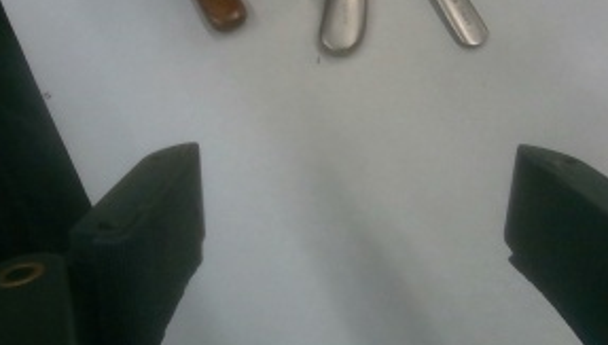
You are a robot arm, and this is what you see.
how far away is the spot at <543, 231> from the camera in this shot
88 mm.
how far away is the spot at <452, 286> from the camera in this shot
167 mm.
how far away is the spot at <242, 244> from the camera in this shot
170 mm.
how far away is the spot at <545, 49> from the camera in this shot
183 mm.
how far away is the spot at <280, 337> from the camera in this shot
165 mm.
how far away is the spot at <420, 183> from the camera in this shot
174 mm.
